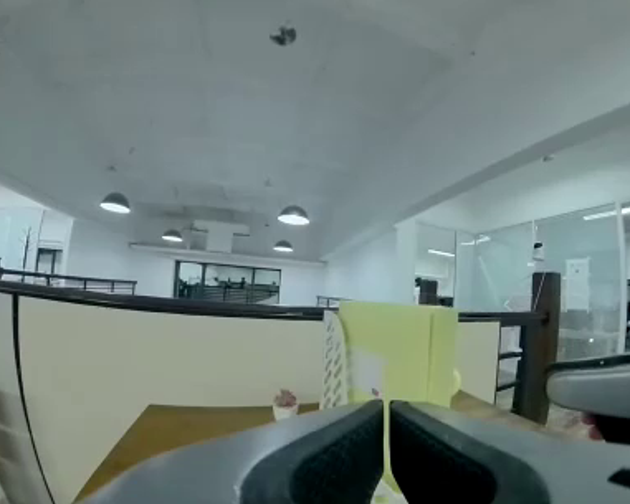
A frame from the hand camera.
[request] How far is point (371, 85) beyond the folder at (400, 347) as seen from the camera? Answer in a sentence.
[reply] With the folder at (400, 347) set to zero depth, point (371, 85) sits at 2.45 m.
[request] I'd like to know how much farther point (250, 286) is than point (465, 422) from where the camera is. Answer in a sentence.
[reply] Seen from the camera, point (250, 286) lies further off than point (465, 422) by about 5.88 m.
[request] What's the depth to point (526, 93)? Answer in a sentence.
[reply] Point (526, 93) sits 1.30 m from the camera.
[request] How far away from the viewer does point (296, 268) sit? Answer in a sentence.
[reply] From the look of it, point (296, 268) is 6.02 m from the camera.
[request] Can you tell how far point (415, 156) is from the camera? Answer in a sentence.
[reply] The depth of point (415, 156) is 2.76 m.
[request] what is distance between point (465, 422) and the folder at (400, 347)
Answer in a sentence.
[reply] The direct distance between point (465, 422) and the folder at (400, 347) works out to 0.19 m.
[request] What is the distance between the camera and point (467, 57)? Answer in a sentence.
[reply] In this image, the depth of point (467, 57) is roughly 1.96 m.
